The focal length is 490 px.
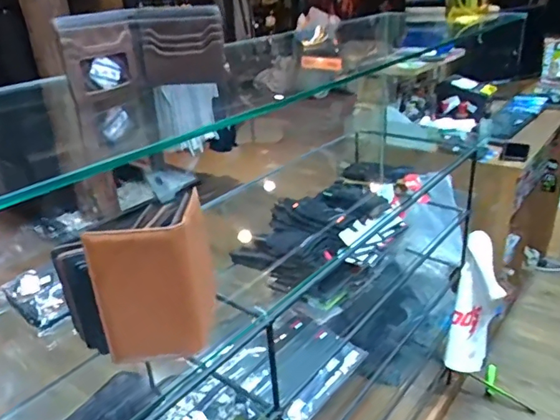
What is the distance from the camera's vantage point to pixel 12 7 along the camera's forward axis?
2.24m

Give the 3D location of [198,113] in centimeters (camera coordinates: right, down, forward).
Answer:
(-46.8, -55.4, 279.8)

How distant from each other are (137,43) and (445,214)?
1190mm

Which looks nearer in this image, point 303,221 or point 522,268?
point 303,221

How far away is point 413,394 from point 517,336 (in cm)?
48.7

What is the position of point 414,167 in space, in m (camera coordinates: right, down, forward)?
(0.441, -0.138, 1.596)

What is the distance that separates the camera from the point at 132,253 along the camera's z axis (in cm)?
51.5

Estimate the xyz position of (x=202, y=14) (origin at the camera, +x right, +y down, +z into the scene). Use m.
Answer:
(-0.091, -0.230, 0.574)

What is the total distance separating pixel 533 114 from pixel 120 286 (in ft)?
5.37

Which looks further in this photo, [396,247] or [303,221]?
[396,247]

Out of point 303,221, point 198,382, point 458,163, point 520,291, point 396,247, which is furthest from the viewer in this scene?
point 520,291

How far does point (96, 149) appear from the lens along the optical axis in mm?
2502

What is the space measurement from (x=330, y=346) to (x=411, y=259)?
0.51m

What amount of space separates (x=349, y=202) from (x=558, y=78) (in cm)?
111.5

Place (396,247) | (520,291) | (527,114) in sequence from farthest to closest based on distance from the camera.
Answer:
1. (520,291)
2. (527,114)
3. (396,247)

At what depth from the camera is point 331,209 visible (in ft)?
3.93

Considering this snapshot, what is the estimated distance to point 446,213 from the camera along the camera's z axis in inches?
60.16

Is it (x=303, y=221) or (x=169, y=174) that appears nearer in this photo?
(x=303, y=221)

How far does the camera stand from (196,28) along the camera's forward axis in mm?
584

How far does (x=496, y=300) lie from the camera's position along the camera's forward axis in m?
1.26

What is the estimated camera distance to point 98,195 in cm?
269.4

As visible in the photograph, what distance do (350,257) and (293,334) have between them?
22.2 centimetres

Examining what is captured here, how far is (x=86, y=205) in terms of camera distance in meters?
2.75
